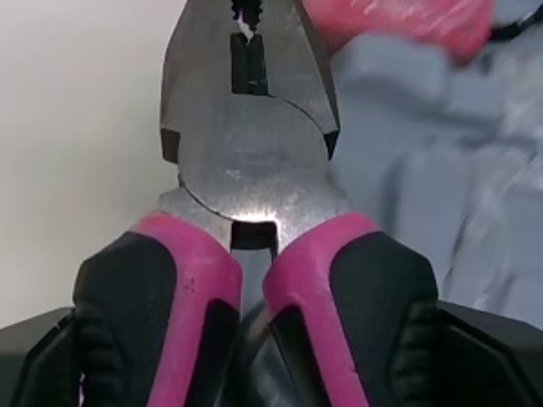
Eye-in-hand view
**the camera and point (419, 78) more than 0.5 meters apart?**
no

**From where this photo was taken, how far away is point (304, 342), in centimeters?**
roughly 8.5 centimeters

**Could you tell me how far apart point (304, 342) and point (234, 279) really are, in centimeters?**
roughly 1.3 centimeters

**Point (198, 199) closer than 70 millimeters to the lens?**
no

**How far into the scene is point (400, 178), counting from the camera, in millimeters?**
roughly 205 millimeters

